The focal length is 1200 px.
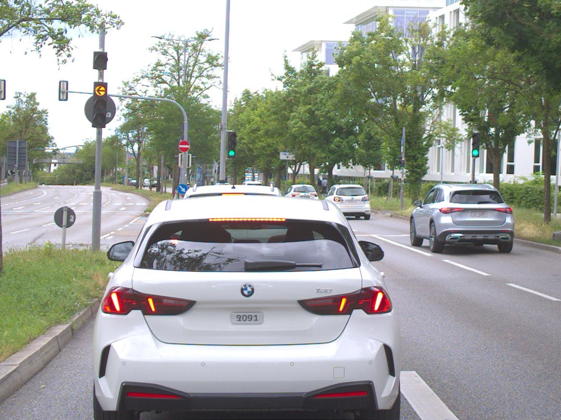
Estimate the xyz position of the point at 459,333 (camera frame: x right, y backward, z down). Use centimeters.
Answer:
(194, -1303, 132)

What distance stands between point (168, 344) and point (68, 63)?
9163 mm

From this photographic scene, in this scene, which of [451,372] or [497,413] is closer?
[497,413]

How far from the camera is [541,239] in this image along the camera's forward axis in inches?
1243

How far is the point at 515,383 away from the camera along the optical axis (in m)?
9.55

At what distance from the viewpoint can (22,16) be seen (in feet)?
49.9

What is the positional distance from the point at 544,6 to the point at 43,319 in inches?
976

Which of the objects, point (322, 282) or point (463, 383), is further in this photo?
point (463, 383)

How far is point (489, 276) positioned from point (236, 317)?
15.2 m

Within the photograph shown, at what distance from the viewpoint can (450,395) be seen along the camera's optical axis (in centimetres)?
903

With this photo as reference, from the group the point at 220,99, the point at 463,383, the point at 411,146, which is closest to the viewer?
the point at 463,383

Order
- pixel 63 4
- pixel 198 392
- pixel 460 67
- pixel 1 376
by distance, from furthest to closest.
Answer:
pixel 460 67 → pixel 63 4 → pixel 1 376 → pixel 198 392

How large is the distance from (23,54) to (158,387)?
33.0 feet

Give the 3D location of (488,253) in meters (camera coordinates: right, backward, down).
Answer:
(4.81, -27.82, 1.01)

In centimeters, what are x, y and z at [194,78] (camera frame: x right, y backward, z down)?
(-527, -7342, -803)

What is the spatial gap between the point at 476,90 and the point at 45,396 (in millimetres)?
30993

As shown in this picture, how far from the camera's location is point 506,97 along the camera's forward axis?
38.5m

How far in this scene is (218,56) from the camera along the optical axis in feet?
254

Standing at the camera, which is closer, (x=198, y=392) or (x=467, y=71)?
(x=198, y=392)

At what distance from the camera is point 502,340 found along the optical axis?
40.4 ft

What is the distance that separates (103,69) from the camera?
22260 millimetres

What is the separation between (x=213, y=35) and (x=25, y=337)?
69.9m

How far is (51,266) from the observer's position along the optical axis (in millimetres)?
17925
